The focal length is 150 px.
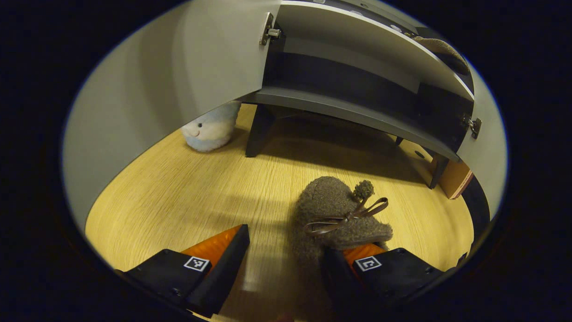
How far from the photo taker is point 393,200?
0.732 feet

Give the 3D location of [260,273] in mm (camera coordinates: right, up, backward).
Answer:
(-26, -133, -111)

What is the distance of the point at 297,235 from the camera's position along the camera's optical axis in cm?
13.6

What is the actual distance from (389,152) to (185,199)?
515 mm

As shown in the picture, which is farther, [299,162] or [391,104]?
[391,104]

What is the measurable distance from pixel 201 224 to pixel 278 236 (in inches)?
3.79

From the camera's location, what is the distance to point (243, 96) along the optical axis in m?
0.186

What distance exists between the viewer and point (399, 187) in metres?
0.258

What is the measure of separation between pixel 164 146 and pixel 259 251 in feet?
1.031

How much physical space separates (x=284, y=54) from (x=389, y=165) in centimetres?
45.4

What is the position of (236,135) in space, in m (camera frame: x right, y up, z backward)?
(-0.111, 0.064, -0.316)

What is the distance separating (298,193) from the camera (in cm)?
21.5

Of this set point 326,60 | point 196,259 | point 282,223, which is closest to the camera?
point 196,259

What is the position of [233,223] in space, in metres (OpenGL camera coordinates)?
(-0.063, -0.086, -0.158)

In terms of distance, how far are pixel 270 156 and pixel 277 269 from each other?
0.210 meters

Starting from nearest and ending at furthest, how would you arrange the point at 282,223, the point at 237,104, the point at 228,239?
the point at 228,239 < the point at 282,223 < the point at 237,104

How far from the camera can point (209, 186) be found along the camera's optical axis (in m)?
0.197

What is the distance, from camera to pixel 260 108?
0.223m

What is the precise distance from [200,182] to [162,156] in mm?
135

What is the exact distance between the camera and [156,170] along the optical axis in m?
0.197

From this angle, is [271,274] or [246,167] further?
[246,167]

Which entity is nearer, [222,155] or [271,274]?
[271,274]

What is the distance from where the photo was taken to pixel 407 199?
0.229 m
